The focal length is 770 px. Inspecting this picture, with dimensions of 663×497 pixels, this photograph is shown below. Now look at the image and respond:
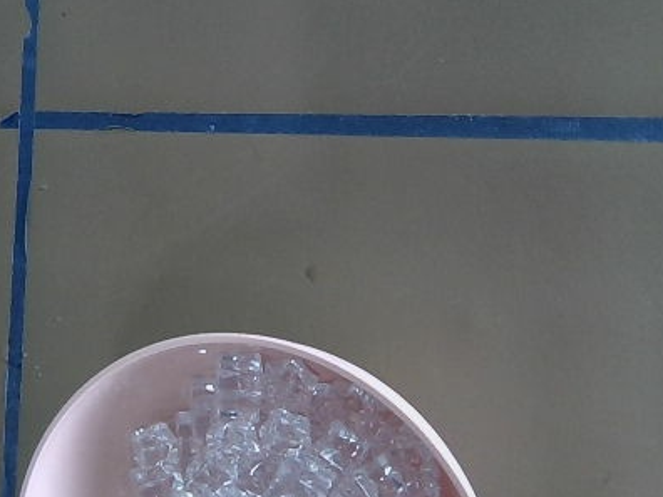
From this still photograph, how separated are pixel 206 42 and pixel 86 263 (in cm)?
13.6

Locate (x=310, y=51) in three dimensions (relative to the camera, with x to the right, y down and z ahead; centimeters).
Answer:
(-1.0, -9.7, 38.0)

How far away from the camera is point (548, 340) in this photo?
355 mm

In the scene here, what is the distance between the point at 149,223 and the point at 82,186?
4.6 centimetres

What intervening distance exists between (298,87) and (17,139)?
0.168m

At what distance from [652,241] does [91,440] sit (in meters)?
0.260

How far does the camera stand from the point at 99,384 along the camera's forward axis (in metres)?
0.307

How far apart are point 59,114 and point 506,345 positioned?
264 mm

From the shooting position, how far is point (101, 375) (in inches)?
11.92

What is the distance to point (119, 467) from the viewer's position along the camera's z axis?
363 millimetres

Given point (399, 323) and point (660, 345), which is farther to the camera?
point (399, 323)

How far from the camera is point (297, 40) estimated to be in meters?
0.382

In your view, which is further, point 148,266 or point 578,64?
point 148,266

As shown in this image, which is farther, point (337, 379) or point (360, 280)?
point (360, 280)

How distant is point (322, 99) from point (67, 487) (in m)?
0.217

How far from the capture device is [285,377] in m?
0.340

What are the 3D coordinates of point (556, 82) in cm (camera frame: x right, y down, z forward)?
(9.8, -7.3, 35.2)

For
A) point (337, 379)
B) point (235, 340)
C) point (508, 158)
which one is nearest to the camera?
point (235, 340)

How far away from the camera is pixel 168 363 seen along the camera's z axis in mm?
319

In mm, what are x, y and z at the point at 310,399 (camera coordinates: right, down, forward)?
(-9, 66, 339)

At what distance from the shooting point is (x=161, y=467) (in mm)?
360

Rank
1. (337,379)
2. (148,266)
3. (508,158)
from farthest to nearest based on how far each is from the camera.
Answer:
(148,266)
(508,158)
(337,379)

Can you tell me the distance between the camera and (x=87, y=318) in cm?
41.6
